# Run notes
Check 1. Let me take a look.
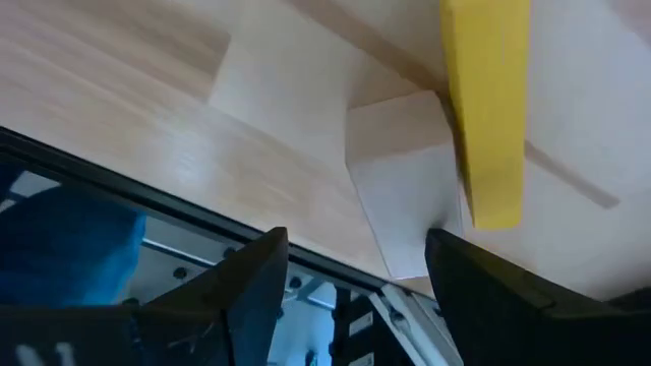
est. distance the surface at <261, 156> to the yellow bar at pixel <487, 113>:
7 cm
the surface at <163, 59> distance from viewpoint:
9 cm
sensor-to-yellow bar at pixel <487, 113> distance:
7 cm
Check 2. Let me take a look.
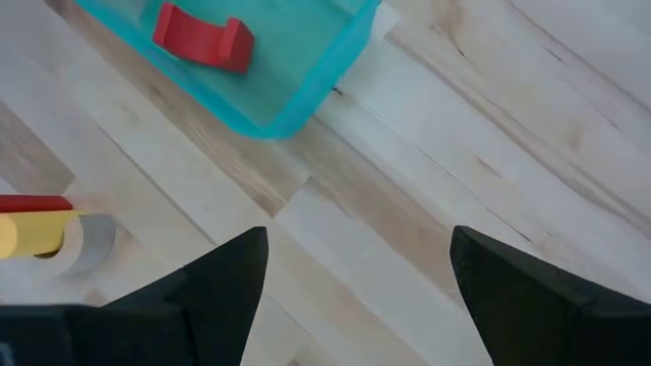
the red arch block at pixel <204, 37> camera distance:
24 cm
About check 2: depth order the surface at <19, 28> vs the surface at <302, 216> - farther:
the surface at <19, 28>
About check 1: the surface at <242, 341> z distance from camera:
7 cm
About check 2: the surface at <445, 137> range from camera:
23 cm
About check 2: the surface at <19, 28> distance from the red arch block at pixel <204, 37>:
18 cm
